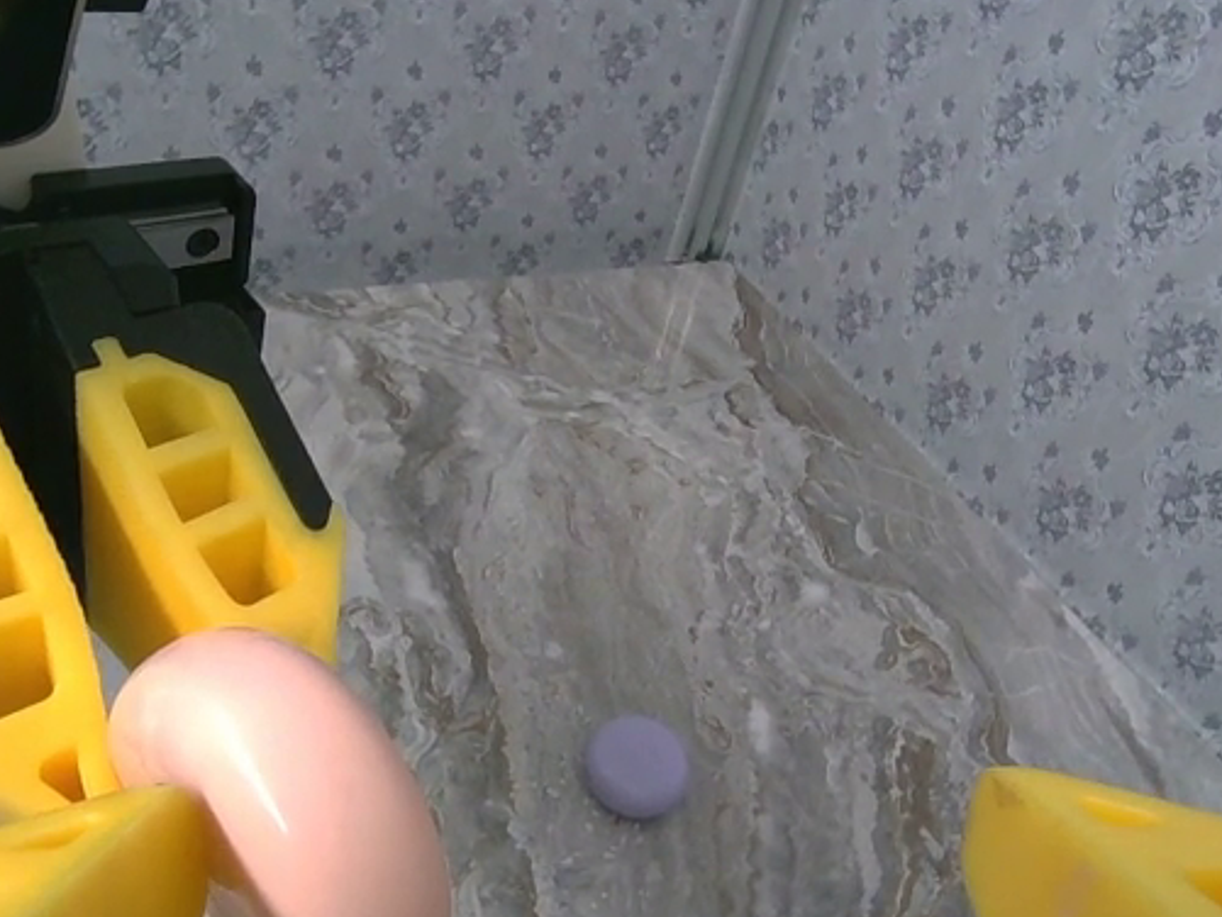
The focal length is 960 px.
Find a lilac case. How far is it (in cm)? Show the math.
Position in the image: (632, 769)
Edge pixels: (584, 769), (689, 769)
Size in the image = 689 − 584 = 105 px
Physical size ≈ 4.9 cm
Depth = focal length × physical size ÷ size in the image = 960 × 4.9 ÷ 105 = 44.8 cm
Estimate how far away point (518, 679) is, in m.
0.485
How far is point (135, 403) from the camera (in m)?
0.134
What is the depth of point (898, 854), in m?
0.451
